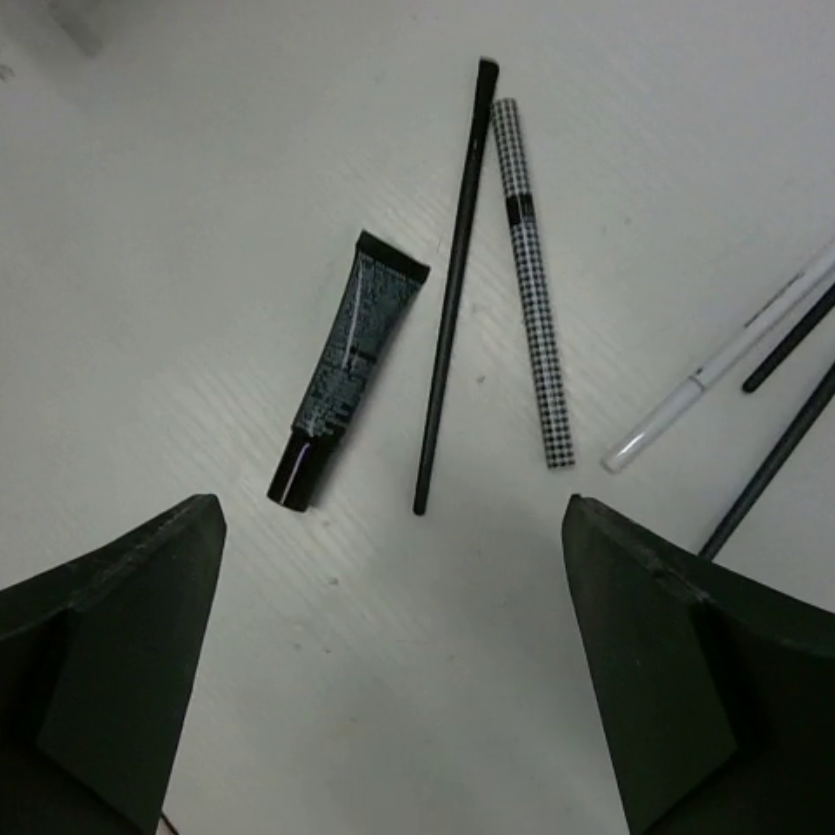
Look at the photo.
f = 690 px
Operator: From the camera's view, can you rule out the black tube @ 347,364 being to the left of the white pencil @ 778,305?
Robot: No.
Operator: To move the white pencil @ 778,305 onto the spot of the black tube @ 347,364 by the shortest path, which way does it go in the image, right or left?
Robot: Left.
